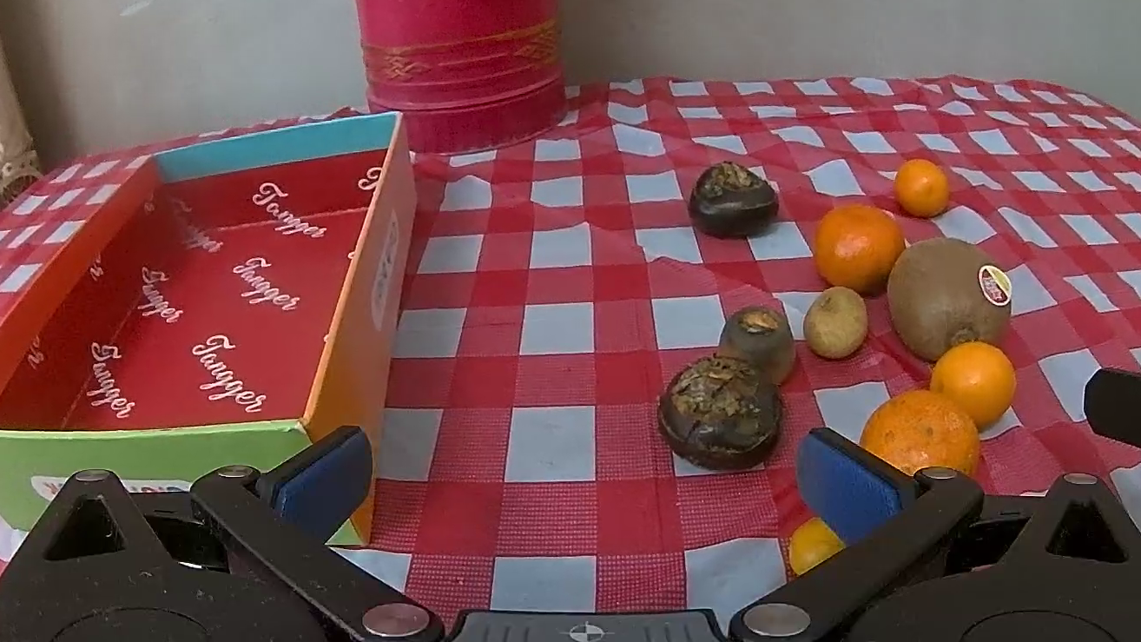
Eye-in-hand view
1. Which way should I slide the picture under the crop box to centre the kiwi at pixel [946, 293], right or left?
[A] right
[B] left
[B] left
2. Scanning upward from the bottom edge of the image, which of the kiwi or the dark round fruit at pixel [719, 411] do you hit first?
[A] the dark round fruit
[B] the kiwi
[A] the dark round fruit
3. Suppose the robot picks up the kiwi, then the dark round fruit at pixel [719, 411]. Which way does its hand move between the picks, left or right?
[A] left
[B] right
[A] left
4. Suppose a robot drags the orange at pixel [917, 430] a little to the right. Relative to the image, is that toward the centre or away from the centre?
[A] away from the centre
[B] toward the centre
[A] away from the centre
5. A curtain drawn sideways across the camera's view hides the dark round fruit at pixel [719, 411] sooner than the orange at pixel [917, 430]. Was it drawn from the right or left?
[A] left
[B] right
[A] left
